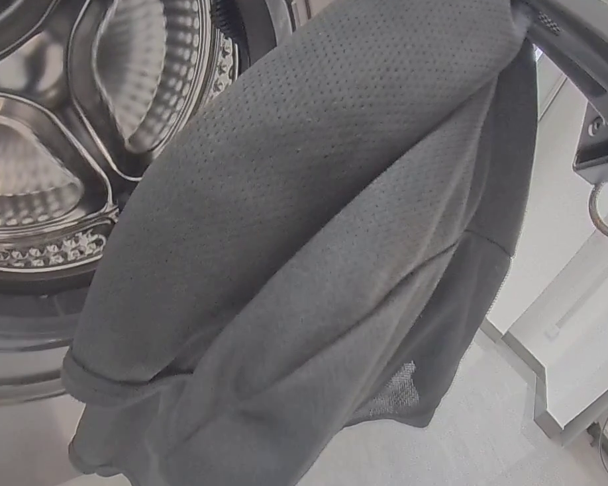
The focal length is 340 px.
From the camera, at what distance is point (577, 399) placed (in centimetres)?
131.9

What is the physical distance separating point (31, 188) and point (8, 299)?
0.896ft

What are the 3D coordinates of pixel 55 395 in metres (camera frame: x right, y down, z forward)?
(-0.240, 0.131, 0.259)

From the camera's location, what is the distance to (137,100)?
18.95 inches

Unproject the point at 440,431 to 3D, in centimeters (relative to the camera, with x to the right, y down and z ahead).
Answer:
(45.2, 57.9, 94.7)

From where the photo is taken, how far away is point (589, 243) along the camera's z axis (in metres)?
1.807

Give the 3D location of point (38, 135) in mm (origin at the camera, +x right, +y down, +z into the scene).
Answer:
(-346, -167, 396)

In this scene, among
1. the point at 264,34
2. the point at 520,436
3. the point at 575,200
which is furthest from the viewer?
the point at 575,200

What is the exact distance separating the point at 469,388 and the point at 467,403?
0.140 m

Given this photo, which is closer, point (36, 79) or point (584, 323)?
point (36, 79)

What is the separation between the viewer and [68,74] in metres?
0.383

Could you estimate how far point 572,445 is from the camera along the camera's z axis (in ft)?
4.734

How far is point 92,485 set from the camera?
361mm

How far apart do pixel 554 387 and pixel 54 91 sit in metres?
2.343

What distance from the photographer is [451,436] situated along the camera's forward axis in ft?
3.129

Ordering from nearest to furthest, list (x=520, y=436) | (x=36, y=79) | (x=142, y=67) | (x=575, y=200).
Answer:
(x=36, y=79), (x=142, y=67), (x=520, y=436), (x=575, y=200)

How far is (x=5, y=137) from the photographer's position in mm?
365

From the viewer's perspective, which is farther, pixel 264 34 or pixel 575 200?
pixel 575 200

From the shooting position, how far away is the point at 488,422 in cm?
115.7

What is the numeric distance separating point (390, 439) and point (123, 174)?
2.839 ft

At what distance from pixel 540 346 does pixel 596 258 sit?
0.712m

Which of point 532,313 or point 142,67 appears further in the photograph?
point 532,313

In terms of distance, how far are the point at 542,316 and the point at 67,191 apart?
2568 mm
